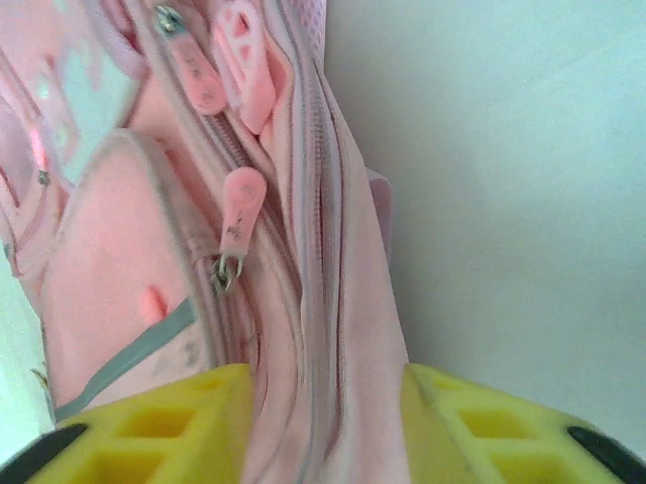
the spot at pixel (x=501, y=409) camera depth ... 7 centimetres.
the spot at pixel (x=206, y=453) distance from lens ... 6 centimetres.
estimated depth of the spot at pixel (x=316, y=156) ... 11 centimetres.
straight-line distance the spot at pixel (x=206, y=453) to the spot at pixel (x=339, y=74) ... 15 centimetres.
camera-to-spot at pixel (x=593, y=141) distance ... 11 centimetres.
